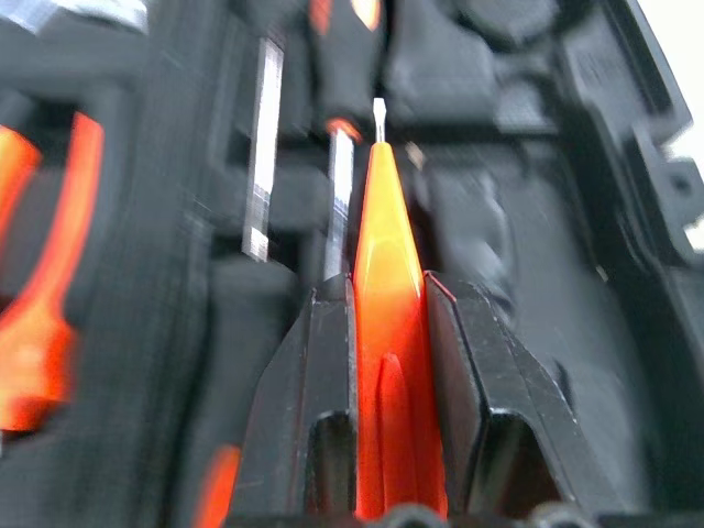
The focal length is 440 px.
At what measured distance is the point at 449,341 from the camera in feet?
0.239

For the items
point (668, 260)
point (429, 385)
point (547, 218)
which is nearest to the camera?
point (429, 385)

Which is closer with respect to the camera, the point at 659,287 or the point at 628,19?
the point at 659,287

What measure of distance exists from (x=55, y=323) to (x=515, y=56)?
6.37 inches

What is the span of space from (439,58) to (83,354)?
5.33 inches

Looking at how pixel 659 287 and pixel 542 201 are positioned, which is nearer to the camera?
pixel 659 287

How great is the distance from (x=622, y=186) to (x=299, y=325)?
4.09 inches

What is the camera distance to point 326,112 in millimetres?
135

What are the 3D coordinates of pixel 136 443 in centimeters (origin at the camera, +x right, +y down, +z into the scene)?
(-4.7, 3.9, 9.3)

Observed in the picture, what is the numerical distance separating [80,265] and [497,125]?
0.127 m

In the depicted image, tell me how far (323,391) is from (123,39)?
151mm

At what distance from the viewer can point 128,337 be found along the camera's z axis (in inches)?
3.99

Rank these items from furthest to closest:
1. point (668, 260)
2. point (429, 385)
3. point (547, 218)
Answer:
1. point (547, 218)
2. point (668, 260)
3. point (429, 385)

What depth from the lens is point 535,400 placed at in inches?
2.38

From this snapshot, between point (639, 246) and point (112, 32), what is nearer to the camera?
point (639, 246)

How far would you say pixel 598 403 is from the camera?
0.376 feet

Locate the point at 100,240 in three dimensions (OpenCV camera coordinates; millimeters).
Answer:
(-66, -7, 113)

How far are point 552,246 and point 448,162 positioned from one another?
42mm

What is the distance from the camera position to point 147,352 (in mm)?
100

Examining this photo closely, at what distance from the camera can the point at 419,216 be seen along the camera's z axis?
123 mm

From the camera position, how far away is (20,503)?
0.294 ft

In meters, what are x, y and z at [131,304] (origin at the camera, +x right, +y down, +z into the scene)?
(-0.053, 0.009, 0.105)

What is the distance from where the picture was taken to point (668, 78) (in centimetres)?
13.0
